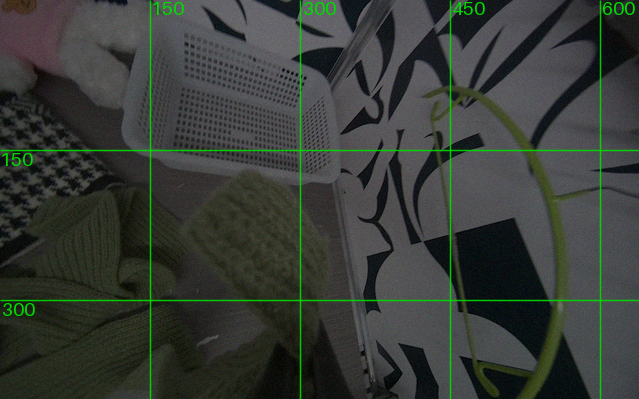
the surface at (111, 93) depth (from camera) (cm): 33
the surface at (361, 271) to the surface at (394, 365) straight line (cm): 18
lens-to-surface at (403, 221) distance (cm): 44
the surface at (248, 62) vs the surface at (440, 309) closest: surface at (440, 309)
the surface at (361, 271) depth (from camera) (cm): 51
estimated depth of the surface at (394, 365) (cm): 45
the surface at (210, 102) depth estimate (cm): 48
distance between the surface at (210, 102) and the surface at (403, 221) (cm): 46
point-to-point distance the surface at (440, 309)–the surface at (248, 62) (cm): 55
